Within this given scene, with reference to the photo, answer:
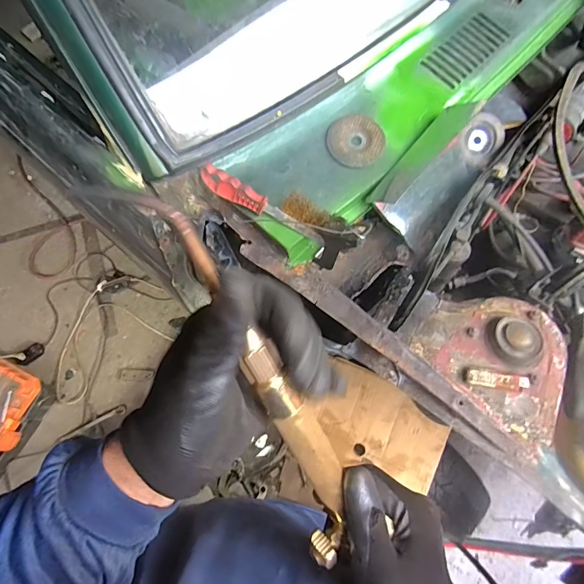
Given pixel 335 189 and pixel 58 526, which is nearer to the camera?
pixel 58 526

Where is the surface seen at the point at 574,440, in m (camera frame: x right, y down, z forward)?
(0.383, 0.202, 0.524)

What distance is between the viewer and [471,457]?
4.739ft

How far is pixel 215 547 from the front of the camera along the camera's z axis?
321mm

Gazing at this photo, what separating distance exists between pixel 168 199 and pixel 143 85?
0.486ft

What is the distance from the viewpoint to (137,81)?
49.4cm

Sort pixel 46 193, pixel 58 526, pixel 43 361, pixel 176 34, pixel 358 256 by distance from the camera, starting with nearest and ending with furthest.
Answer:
pixel 58 526
pixel 176 34
pixel 358 256
pixel 43 361
pixel 46 193

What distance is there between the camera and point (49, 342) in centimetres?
150.3

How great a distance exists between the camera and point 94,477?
0.240 metres

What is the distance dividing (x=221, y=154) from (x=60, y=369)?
1318 mm

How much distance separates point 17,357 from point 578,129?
179.0cm

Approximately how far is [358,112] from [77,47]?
379mm

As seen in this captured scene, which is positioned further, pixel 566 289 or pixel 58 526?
pixel 566 289

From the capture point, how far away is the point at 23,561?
0.239m

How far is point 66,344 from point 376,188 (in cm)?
142.5

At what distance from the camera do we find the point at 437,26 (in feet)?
2.001

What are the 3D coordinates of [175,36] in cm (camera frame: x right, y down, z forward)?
(-14.8, -32.5, 49.2)

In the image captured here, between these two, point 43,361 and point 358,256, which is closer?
point 358,256

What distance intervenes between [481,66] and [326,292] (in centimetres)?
44.0

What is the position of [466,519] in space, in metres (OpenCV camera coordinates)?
(0.387, 0.505, 0.859)

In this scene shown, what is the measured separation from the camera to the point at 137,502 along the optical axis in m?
0.246

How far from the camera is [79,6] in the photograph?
0.466m

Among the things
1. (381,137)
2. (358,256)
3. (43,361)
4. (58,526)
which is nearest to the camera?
(58,526)
